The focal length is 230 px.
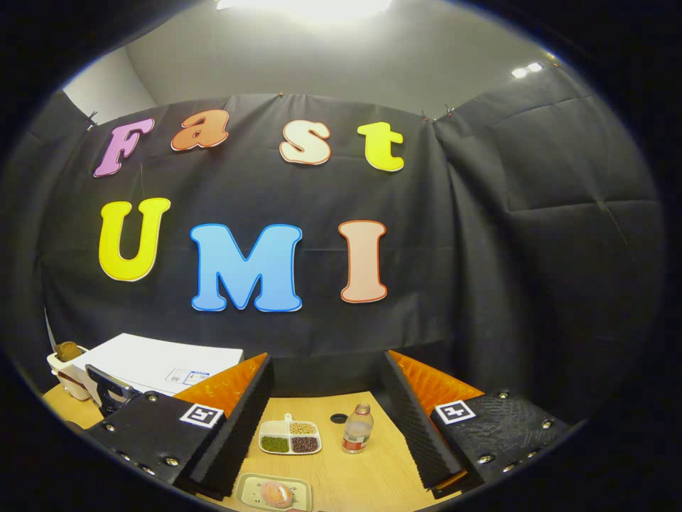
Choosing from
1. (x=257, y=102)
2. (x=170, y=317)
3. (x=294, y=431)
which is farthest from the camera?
(x=257, y=102)

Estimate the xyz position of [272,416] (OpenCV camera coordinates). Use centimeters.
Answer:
(-18.9, 53.0, 47.8)

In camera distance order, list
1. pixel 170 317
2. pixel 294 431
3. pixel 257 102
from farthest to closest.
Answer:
pixel 257 102
pixel 170 317
pixel 294 431

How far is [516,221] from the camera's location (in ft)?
1.705

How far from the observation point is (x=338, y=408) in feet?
1.823

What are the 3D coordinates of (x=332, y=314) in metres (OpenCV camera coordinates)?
(-0.023, 0.201, 0.662)

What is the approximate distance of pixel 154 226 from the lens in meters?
0.503

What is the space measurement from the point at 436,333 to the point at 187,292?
832 millimetres

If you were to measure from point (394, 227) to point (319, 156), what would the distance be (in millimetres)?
372

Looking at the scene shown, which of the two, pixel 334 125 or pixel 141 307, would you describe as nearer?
pixel 141 307

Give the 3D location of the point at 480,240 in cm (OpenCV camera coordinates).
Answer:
(46.5, -5.9, 64.8)

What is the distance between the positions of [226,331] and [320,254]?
15.29 inches

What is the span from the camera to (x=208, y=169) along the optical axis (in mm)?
572

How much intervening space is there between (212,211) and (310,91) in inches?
28.37

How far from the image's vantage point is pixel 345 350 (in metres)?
0.657

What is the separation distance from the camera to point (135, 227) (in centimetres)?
48.0

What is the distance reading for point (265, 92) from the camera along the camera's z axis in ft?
2.163

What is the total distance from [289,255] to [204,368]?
16.45 inches

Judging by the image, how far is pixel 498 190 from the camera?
0.569 metres

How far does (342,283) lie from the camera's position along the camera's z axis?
0.679 meters

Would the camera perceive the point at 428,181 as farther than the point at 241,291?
Yes

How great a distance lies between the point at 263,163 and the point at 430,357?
942 mm

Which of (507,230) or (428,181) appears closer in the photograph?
(507,230)
